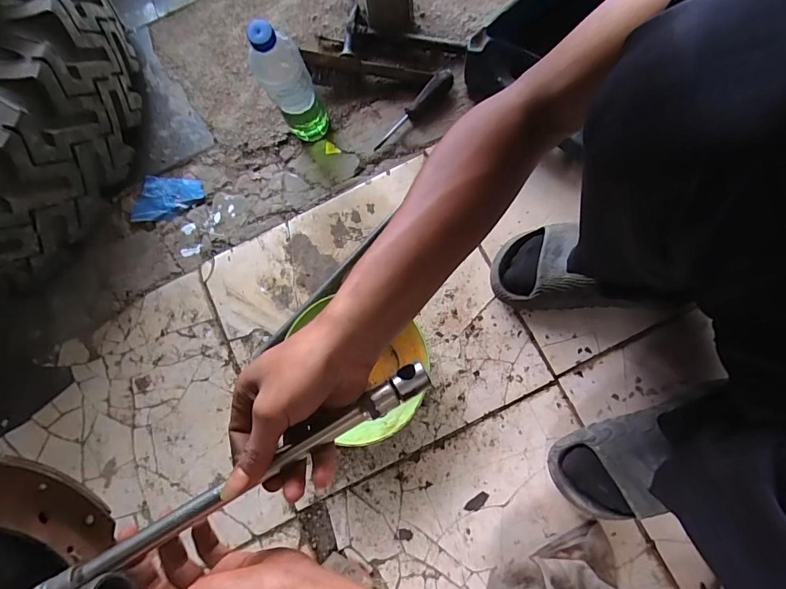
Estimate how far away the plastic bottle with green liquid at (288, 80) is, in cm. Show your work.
Edge pixels: (254, 19), (315, 141)
Physical size parallel to the image plane ≈ 19.4 cm
Size in the image = sqrt((315 - 254)^2 + (141 - 19)^2) = 136 px
Focal length ≈ 420 px
Distance from the camera = focal length * physical size / size in the image = 420 * 19.4 / 136 = 59.9 cm
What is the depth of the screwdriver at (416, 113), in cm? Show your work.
Edge pixels: (443, 69), (375, 151)
Physical size parallel to the image plane ≈ 17.2 cm
Size in the image = sqrt((443 - 375)^2 + (151 - 69)^2) = 107 px
Distance from the camera = focal length * physical size / size in the image = 420 * 17.2 / 107 = 67.5 cm
